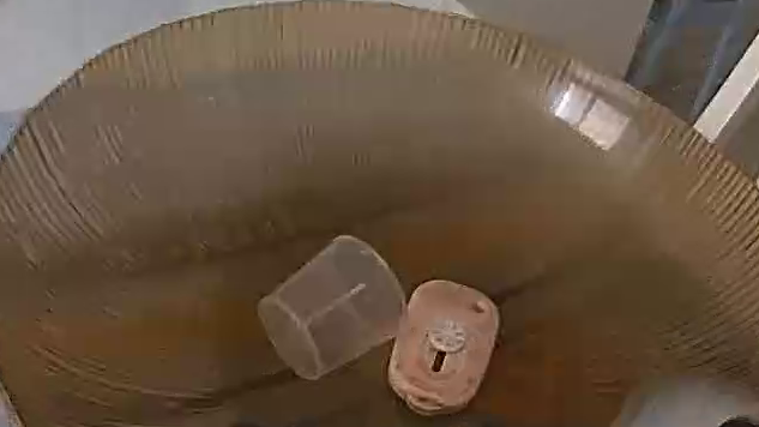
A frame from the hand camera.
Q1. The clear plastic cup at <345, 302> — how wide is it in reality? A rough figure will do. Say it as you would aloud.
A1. Five centimetres

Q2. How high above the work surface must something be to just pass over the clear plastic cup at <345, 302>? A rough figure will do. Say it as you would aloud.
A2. Four centimetres

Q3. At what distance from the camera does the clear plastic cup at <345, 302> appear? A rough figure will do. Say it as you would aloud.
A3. Twenty-three centimetres

